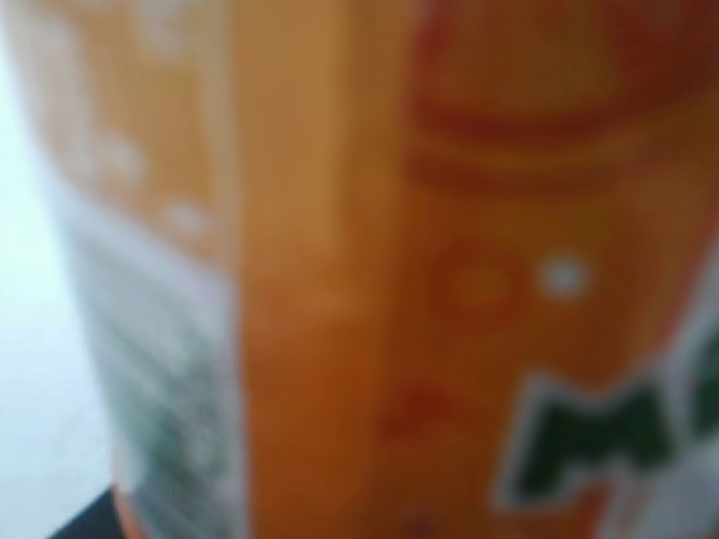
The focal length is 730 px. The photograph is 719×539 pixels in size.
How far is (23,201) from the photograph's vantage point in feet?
0.87

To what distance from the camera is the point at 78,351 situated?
0.691ft

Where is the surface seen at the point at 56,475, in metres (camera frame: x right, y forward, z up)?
(-0.072, 0.179, -0.049)

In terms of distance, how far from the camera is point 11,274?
0.23 m

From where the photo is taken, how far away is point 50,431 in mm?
189

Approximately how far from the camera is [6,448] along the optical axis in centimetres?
18.4

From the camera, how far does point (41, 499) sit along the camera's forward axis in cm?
17.4

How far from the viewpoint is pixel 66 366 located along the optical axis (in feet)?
0.68

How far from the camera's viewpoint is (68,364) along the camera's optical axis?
0.677 feet

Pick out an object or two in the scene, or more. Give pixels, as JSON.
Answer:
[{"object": "blurred label", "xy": [451, 303]}]
